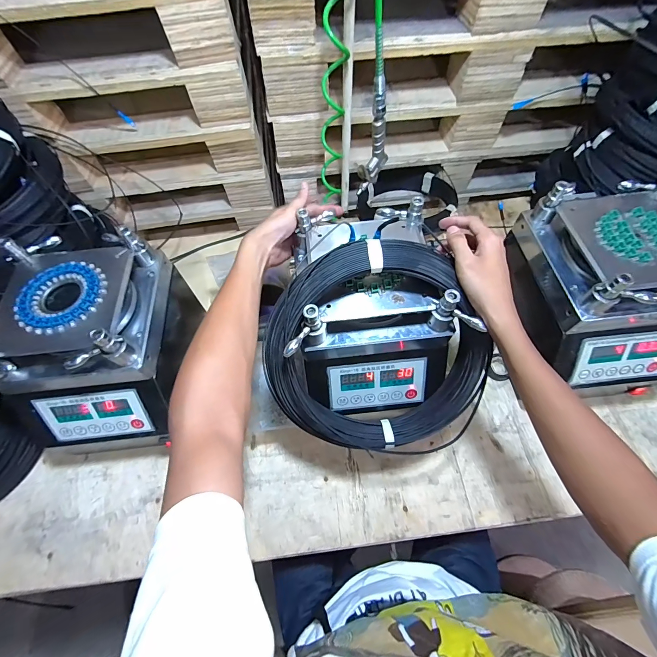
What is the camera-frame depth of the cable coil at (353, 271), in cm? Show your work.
Edge pixels: (262, 345), (493, 345)
Real span parallel to the image plane ≈ 32.6 cm
Span in the image = 493 - 262 = 231 px
Focal length ≈ 320 px
Distance = focal length * real span / span in the image = 320 * 32.6 / 231 = 45.2 cm
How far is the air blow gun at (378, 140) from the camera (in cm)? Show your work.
Edge pixels: (384, 74), (362, 191)
Real span parallel to the image plane ≈ 20.8 cm
Span in the image = sqrt((384 - 362)^2 + (191 - 74)^2) = 119 px
Distance = focal length * real span / span in the image = 320 * 20.8 / 119 = 55.9 cm
